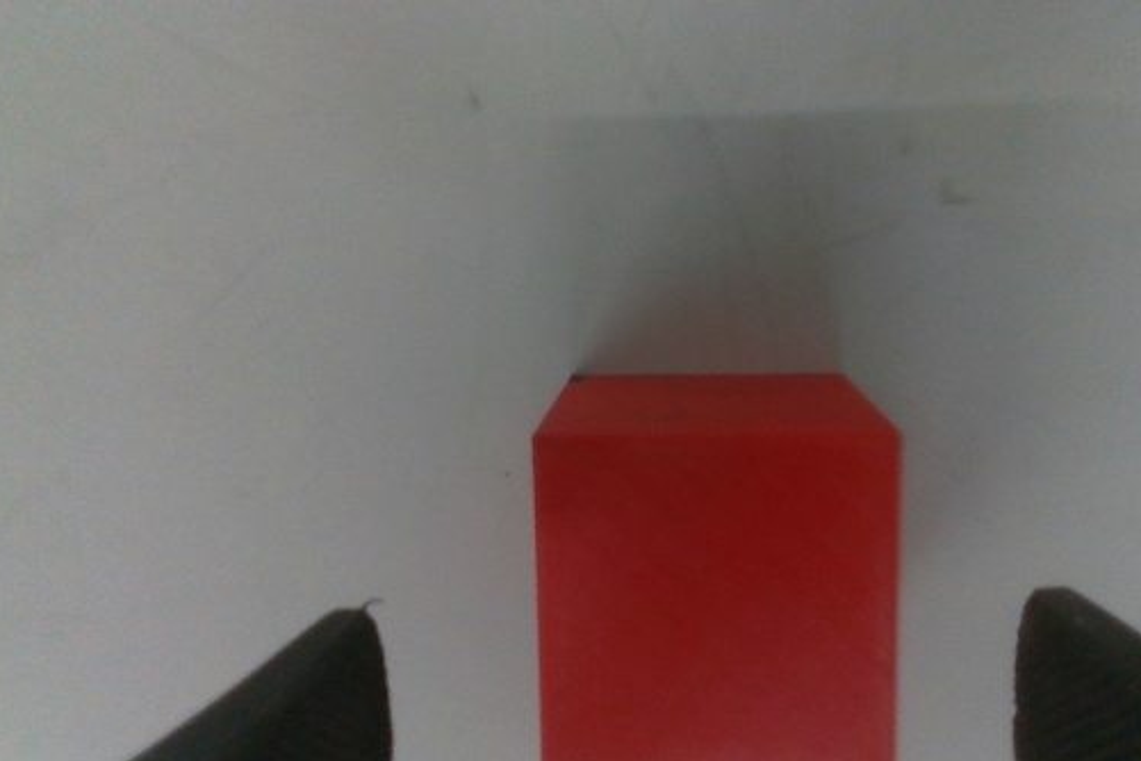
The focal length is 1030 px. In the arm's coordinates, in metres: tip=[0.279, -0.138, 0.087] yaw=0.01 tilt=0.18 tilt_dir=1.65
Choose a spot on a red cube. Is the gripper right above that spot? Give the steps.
Red cube: pixel (716, 577)
Going straight down, the gripper lands at: (711, 635)
Offset right in the image ≈ 0.001 m
Offset up in the image ≈ 0.008 m
Image right, in the arm's axes = (cos(yaw), sin(yaw)) = (cos(0.01), sin(0.01)) = (1.000, 0.010)
Image up, in the arm's axes = (-sin(yaw), cos(yaw)) = (-0.010, 1.000)
Move = offset right * image right + offset up * image up = 0.001 * (1.000, 0.010) + 0.008 * (-0.010, 1.000) = (0.001, 0.008) m
Target = tip + move = (0.279, -0.138) + (0.001, 0.008) = (0.280, -0.130) m
Distance to move = sqrt(0.001^2 + 0.008^2) = 0.008 m
Lined up (within 0.02 m)? 0.008 < 0.02, so yes
